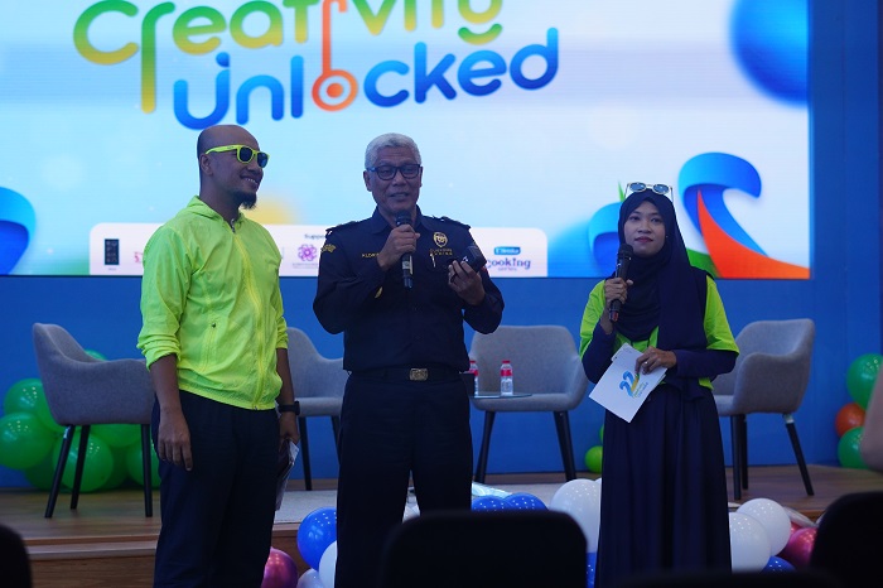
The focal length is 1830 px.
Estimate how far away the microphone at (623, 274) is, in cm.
568.0
